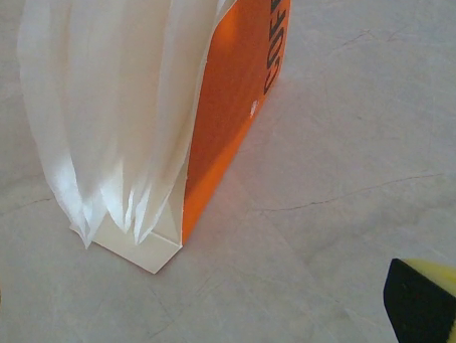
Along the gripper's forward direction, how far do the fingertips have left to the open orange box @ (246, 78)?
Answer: 9.3 cm more.
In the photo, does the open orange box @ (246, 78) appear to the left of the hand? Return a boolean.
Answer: False
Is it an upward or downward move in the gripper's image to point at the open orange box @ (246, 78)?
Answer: Shift up.
